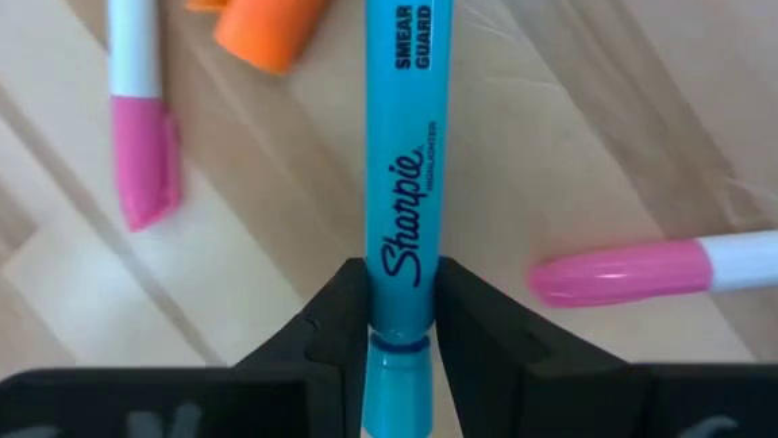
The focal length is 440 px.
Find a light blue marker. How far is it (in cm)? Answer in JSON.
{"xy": [407, 112], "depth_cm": 8.7}
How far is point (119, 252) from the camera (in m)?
0.14
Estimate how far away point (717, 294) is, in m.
0.11
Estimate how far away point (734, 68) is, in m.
0.10
